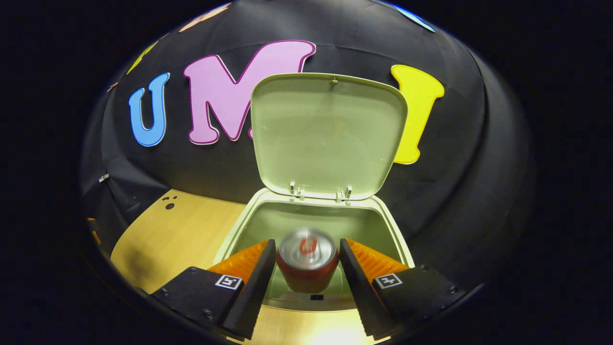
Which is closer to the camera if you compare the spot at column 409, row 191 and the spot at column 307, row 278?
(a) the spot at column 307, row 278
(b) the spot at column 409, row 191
(a)
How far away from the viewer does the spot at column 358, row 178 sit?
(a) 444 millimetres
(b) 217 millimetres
(b)
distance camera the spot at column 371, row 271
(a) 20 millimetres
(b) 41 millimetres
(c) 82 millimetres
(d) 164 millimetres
(c)
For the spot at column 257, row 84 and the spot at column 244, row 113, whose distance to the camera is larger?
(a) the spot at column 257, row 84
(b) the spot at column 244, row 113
(b)
